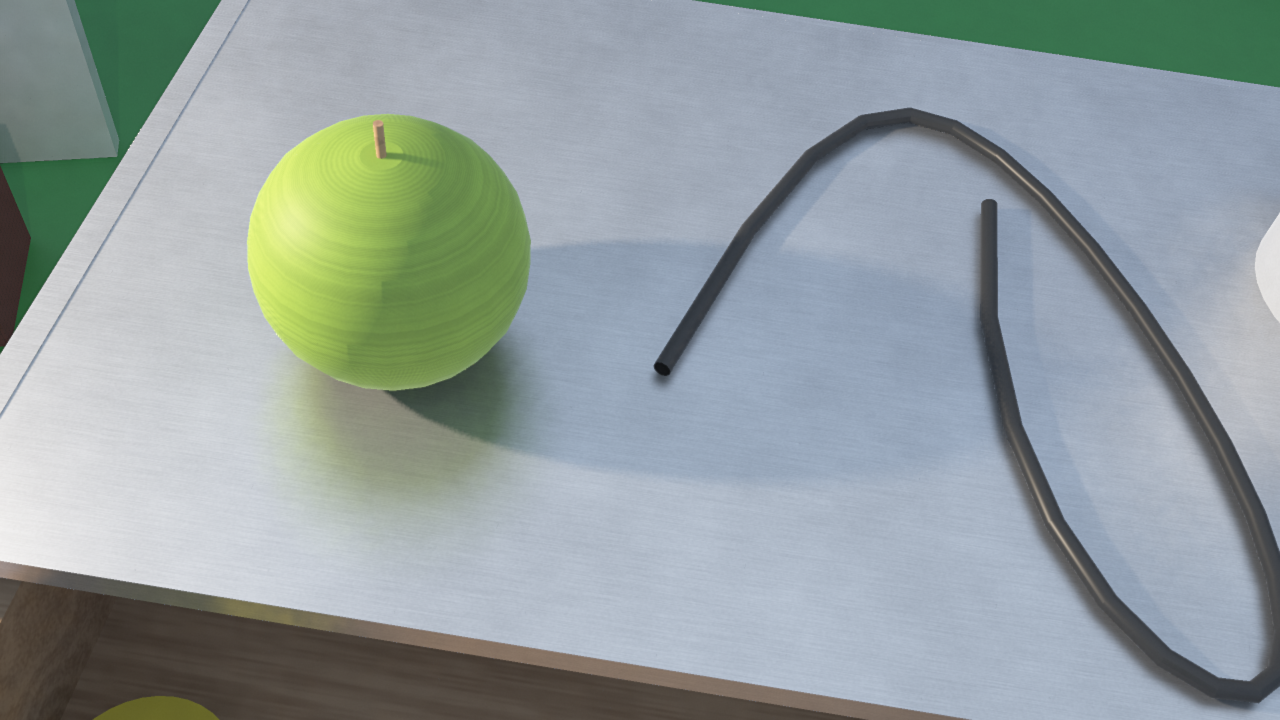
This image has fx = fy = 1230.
**So how far away from us is pixel <8, 179> in this picture? Reply in plain English.**
Approximately 206.5 cm.

**Depth reading at pixel <40, 86>? Reply in plain English.**
It's roughly 198.2 cm from the lens.

**Checking: how far is pixel <786, 462> from my camera right now? Reply in plain English.**
Roughly 34.0 cm.

